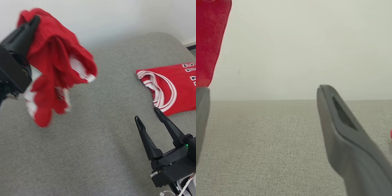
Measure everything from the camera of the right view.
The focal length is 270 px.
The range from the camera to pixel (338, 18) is 62.2 centimetres.
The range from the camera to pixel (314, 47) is 65.2 centimetres.
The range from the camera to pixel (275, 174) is 32.1 centimetres.
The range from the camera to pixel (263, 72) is 68.3 centimetres.
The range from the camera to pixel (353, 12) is 61.5 centimetres.
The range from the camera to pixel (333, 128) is 8.8 centimetres.
